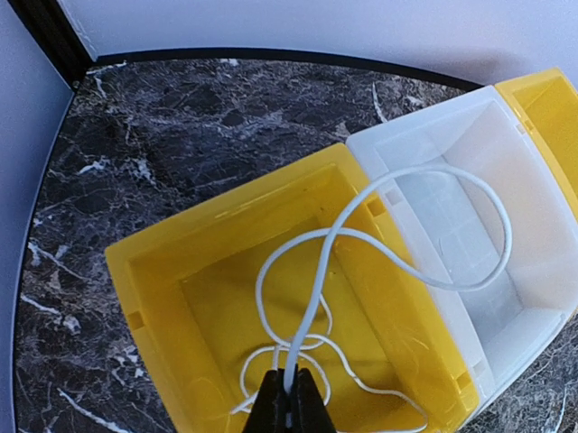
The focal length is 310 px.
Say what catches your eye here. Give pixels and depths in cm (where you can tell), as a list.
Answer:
- yellow bin [172, 262]
- white bin [433, 126]: 14.9 cm
- white cable [306, 326]

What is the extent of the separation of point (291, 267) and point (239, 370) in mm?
73

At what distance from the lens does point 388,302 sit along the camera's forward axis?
0.14 m

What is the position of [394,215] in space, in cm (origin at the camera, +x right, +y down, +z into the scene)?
(4.9, -0.1, 12.9)

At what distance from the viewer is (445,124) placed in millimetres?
156

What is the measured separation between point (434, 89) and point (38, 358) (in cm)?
41.2

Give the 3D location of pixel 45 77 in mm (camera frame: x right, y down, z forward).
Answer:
(-254, -151, 242)

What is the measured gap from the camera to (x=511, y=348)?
153 millimetres

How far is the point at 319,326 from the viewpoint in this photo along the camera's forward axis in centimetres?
18.5

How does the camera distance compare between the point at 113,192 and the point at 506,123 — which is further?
the point at 113,192

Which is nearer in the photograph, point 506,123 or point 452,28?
point 506,123

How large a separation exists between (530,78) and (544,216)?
0.11m

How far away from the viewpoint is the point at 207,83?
24.3 centimetres

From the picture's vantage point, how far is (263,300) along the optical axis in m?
0.19

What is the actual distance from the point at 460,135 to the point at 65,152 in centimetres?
31.8

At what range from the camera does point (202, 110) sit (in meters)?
0.23

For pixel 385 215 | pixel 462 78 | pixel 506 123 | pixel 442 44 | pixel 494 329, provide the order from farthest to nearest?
pixel 462 78 > pixel 442 44 > pixel 494 329 > pixel 506 123 > pixel 385 215

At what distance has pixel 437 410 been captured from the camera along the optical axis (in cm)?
13.0
